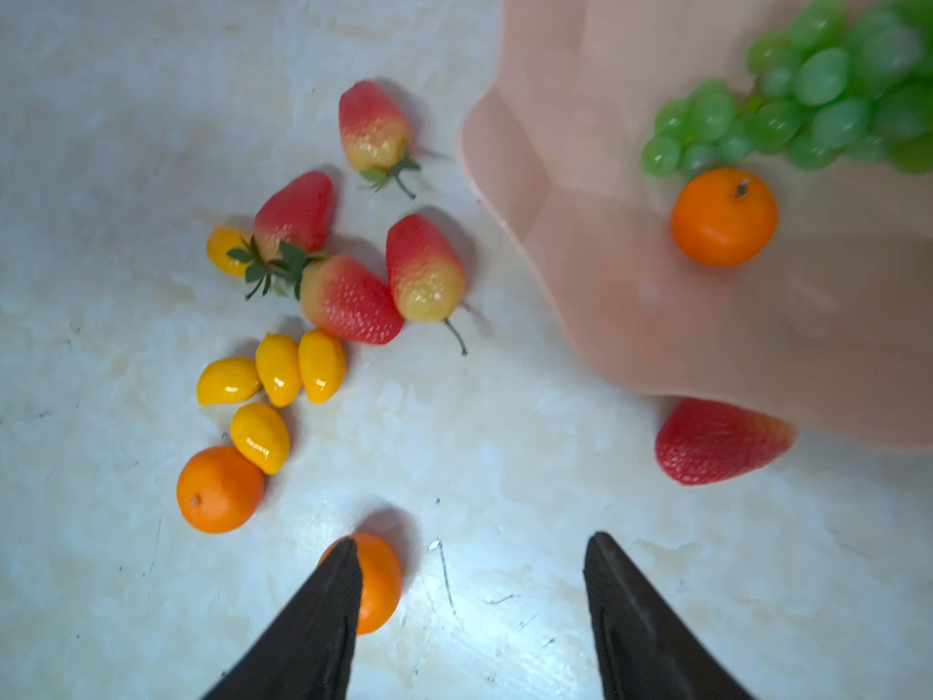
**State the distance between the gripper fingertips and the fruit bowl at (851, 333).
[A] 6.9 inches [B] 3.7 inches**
[A] 6.9 inches

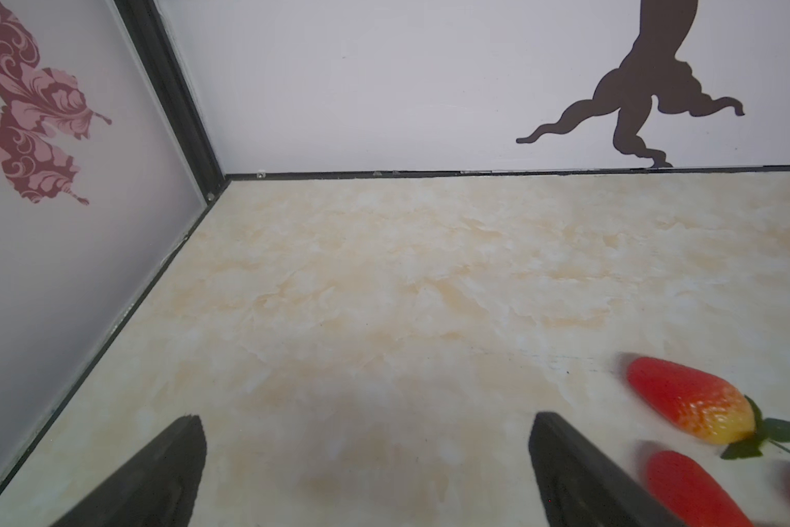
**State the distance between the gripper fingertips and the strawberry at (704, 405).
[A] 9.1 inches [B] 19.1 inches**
[A] 9.1 inches

